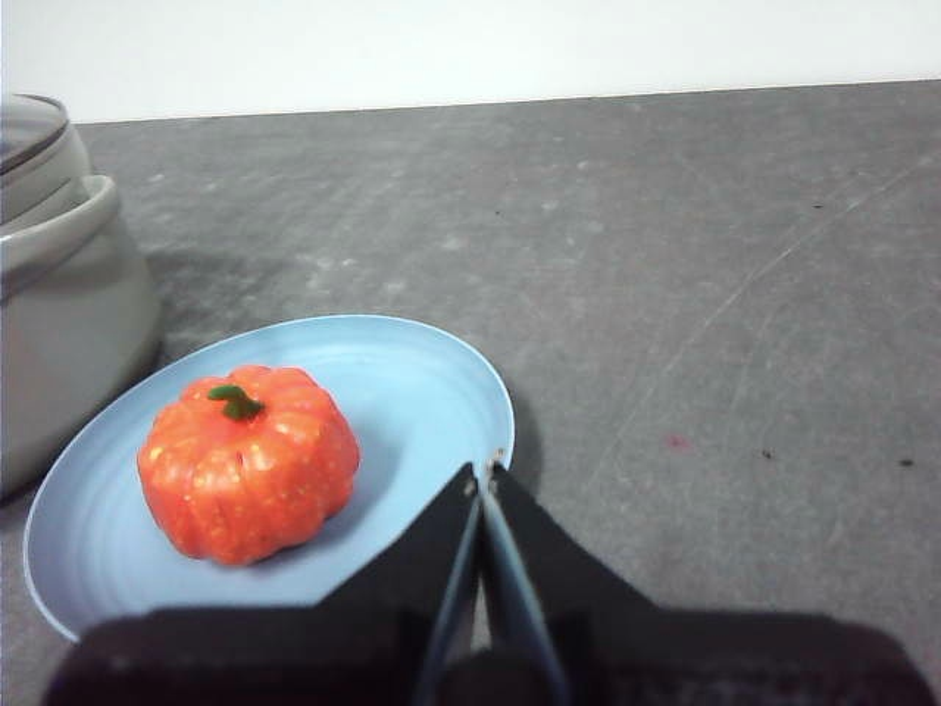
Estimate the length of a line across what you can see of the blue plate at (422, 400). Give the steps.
Physical size: about 19.9 cm
Edge pixels: (34, 502), (514, 430)
Apparent size = sqrt((514 - 34)^2 + (502 - 430)^2) = 485 px
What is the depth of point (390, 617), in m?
0.056
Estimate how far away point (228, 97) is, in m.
0.821
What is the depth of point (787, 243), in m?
0.419
